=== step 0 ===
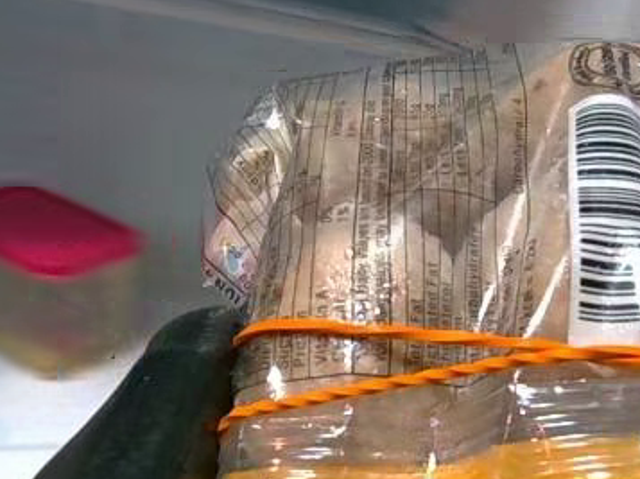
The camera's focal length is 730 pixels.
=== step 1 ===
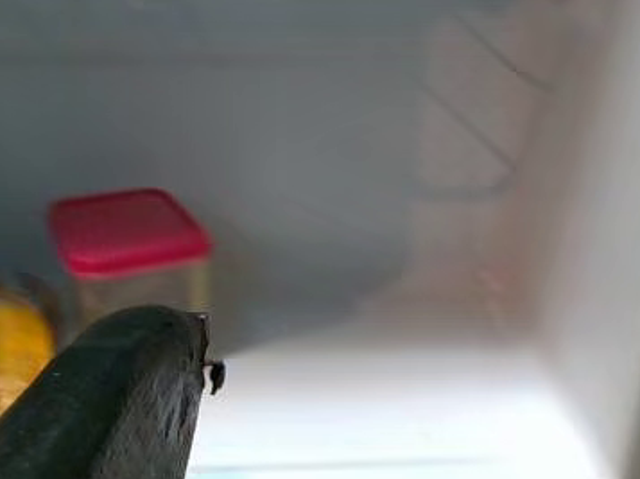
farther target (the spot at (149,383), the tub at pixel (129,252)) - The tub at pixel (129,252)
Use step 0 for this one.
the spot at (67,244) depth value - 39.4 cm
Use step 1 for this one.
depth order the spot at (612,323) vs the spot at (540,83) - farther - The spot at (540,83)
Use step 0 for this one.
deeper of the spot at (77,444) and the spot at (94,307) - The spot at (94,307)
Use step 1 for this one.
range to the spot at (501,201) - 42.8 cm
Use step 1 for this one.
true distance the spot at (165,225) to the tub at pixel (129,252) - 3.1 cm
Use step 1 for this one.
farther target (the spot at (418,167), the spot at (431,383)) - The spot at (418,167)
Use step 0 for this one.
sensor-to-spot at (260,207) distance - 9.1 cm
